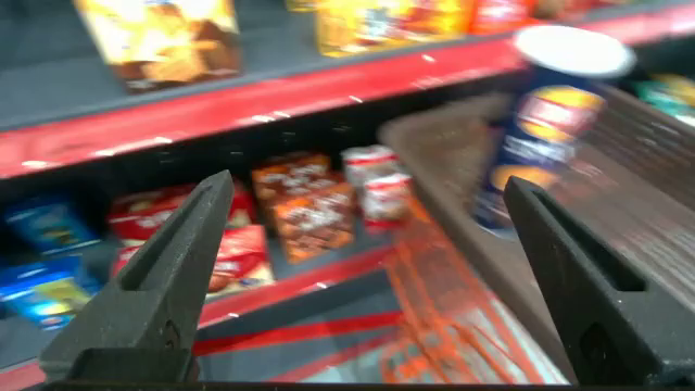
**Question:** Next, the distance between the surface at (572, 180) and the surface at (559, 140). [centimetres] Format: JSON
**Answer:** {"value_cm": 19.6}

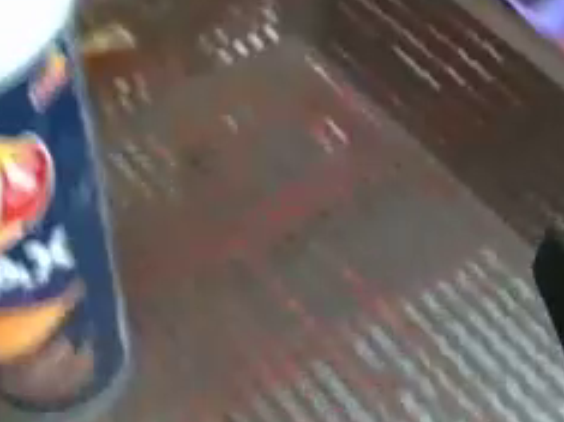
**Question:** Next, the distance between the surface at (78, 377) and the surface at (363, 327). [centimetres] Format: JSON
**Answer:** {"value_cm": 14.8}

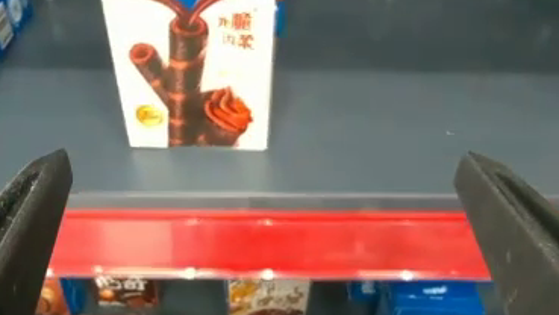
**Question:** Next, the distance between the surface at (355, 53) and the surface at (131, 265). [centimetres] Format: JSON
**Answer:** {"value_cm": 21.2}

